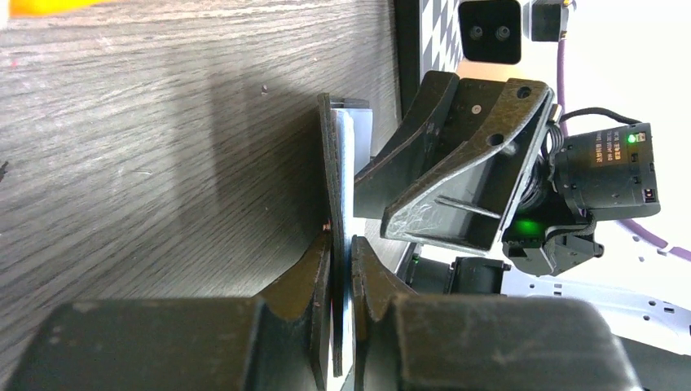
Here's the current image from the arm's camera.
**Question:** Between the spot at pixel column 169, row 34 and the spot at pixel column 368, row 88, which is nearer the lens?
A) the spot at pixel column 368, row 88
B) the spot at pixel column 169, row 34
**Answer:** B) the spot at pixel column 169, row 34

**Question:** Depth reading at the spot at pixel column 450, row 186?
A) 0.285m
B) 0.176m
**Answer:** B) 0.176m

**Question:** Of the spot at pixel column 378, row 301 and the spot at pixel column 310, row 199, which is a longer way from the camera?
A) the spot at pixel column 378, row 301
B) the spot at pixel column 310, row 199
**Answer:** B) the spot at pixel column 310, row 199

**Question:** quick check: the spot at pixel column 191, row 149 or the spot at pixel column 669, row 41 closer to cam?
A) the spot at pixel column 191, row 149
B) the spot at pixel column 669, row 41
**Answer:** A) the spot at pixel column 191, row 149

